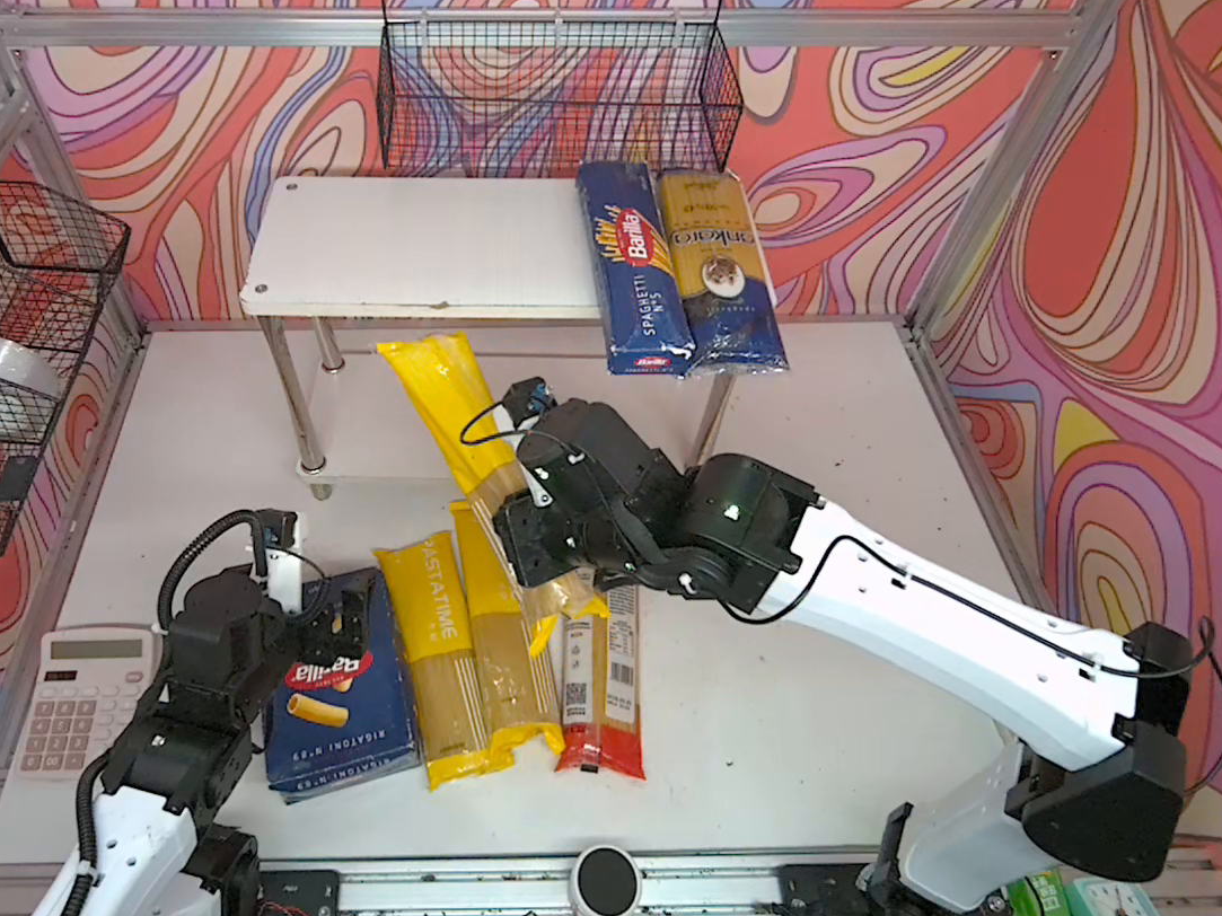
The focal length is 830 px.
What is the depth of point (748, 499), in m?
0.48
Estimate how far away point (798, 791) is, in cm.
82.7
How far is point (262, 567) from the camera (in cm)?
68.6
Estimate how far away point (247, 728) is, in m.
0.61
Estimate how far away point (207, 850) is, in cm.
65.8
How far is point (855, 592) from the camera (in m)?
0.45
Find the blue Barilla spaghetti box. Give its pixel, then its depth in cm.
(647, 334), 68.9 cm
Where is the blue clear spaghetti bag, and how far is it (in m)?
(738, 328), 0.707 m
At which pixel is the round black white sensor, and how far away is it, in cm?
(605, 884), 72.2 cm
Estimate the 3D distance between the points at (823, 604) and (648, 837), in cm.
46.1
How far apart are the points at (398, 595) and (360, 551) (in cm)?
8.4
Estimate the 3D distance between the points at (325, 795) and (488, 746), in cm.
16.7
